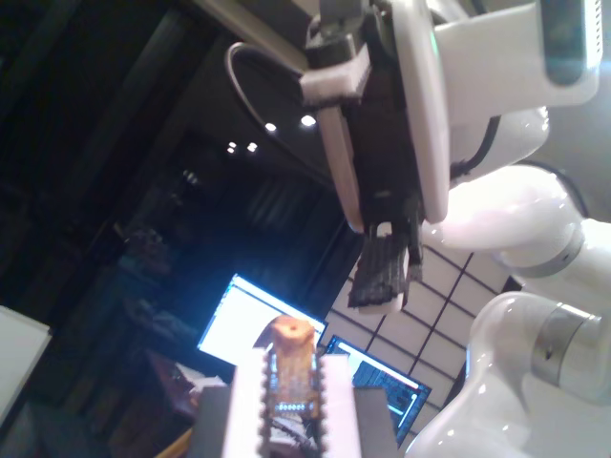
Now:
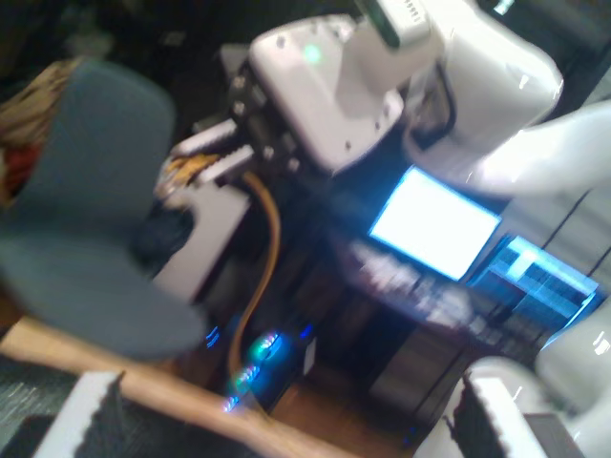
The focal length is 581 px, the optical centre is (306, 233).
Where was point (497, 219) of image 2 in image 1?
[324, 323]
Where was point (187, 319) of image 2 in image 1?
out of view
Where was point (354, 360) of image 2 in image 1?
out of view
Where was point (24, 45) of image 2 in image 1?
out of view
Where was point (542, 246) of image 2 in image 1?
[368, 346]
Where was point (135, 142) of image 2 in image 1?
out of view
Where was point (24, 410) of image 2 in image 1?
out of view
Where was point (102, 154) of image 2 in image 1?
out of view
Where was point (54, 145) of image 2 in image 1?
out of view
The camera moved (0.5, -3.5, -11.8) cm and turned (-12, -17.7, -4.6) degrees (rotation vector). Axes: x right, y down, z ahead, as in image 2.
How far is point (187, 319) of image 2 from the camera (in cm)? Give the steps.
Same point in image 1: out of view, so can't triangulate
Depth by eye ≈ 158.9 cm
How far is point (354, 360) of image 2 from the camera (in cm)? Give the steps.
Same point in image 1: out of view, so can't triangulate
Depth by eye ≈ 281.0 cm
